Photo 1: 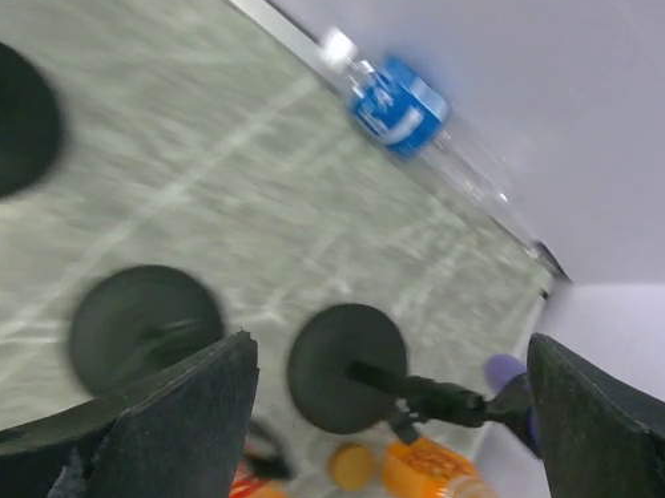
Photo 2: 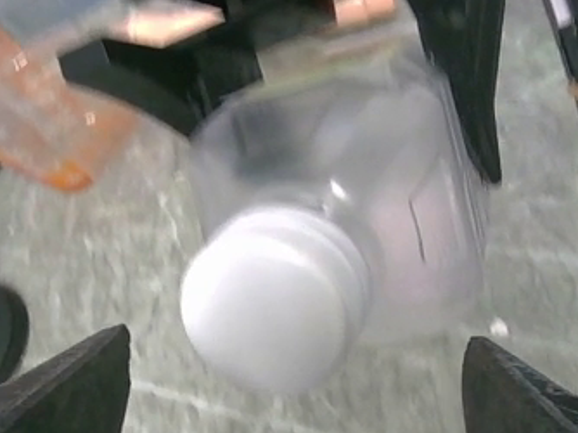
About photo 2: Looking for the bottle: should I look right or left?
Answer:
left
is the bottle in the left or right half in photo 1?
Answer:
right
